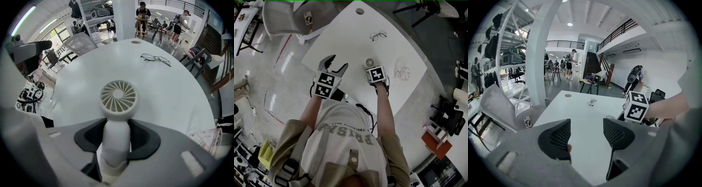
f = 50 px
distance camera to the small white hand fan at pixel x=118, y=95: 9.3 centimeters
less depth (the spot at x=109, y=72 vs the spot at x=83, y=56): the spot at x=109, y=72
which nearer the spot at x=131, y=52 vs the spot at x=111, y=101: the spot at x=111, y=101
